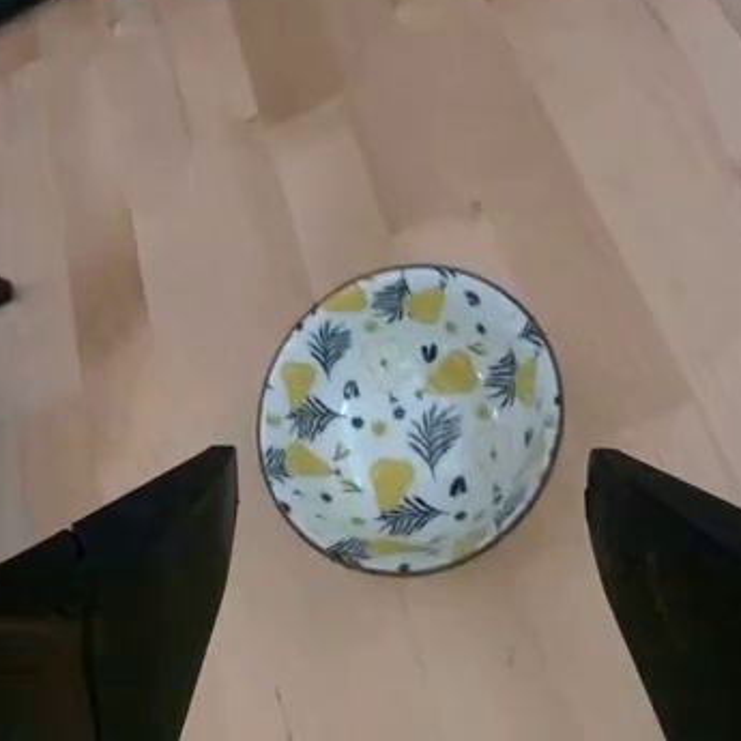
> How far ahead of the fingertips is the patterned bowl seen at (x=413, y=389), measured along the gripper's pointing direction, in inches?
7.6 inches
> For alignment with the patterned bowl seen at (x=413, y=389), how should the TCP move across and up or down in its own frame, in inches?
0.7 inches right and 2.5 inches down
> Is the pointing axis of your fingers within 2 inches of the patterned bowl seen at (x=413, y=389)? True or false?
false
